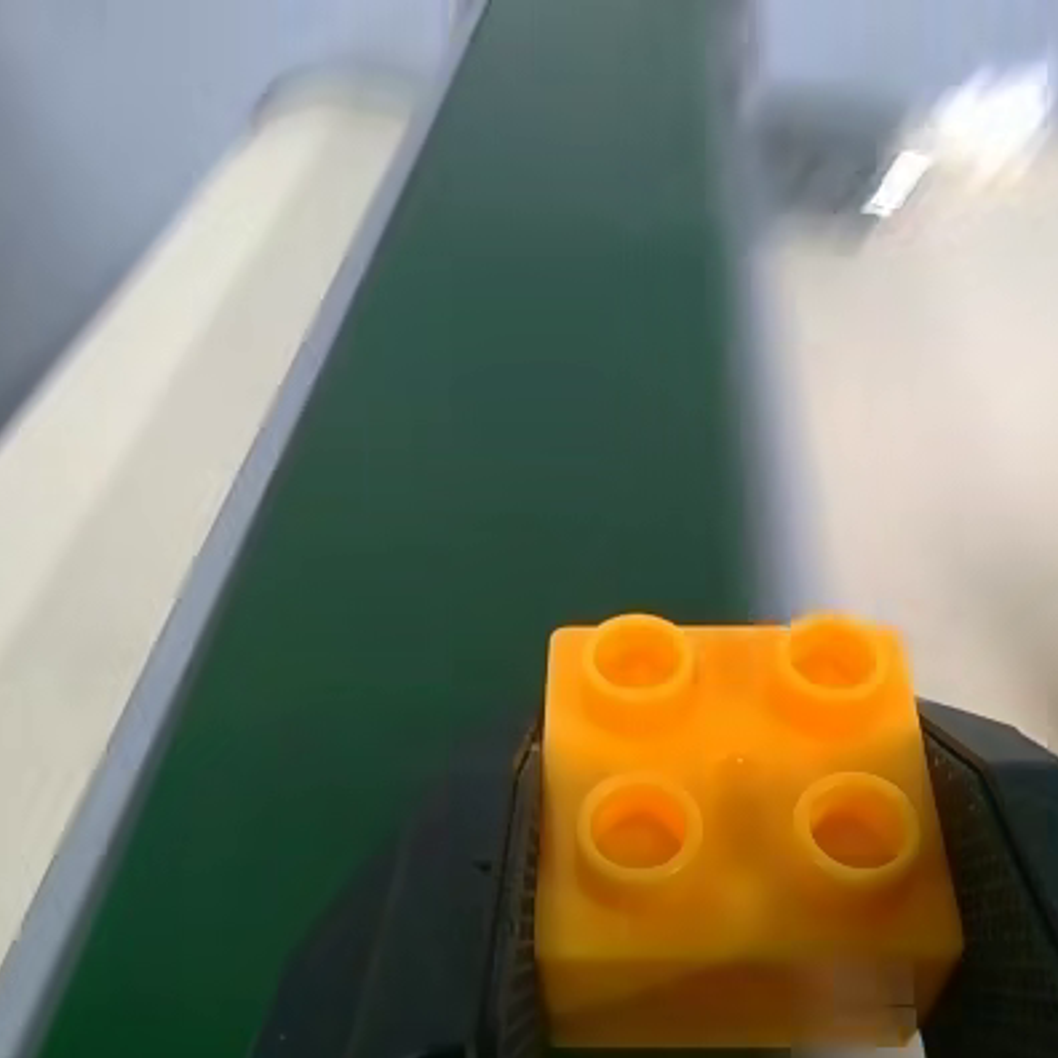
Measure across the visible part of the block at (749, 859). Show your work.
Physical size ≈ 3.6 cm
Endpoints: (749, 626), (749, 1045)
Size in the image = 1045 - 626 = 419 px
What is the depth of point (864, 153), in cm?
39.0
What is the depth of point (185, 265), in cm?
36.4
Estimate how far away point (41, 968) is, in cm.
10.0
